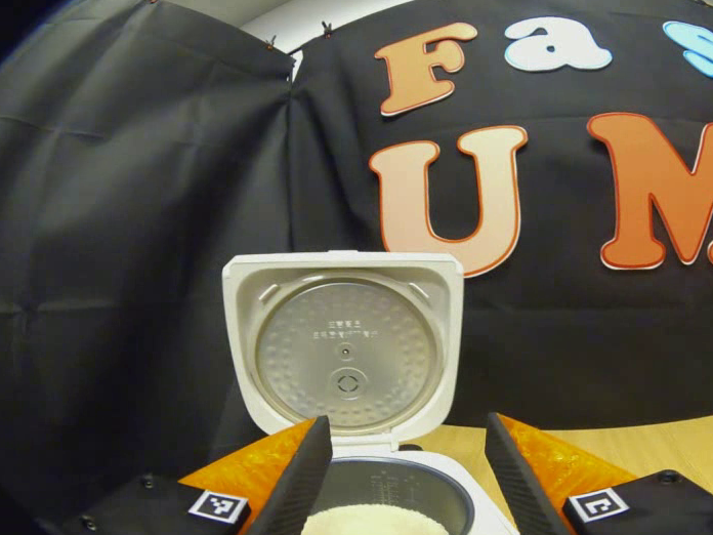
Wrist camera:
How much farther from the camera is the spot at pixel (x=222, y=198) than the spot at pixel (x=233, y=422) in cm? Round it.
~11 cm

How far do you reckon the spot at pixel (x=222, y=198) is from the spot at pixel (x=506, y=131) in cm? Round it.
~70 cm

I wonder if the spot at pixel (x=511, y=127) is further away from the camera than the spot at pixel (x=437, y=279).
yep

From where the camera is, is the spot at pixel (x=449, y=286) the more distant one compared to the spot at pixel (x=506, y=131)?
nope

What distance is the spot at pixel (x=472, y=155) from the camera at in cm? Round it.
~59 cm

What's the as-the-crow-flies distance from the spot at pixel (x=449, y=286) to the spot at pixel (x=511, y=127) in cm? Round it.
~44 cm

